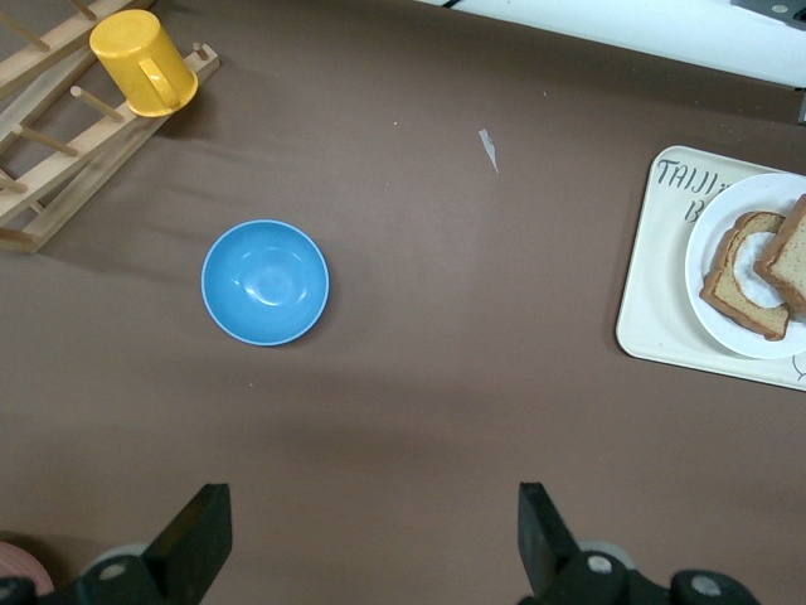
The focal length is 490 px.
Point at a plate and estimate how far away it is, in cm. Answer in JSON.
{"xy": [265, 271], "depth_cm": 56.0}
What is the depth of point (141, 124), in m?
0.533
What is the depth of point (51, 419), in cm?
56.3
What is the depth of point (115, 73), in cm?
45.8
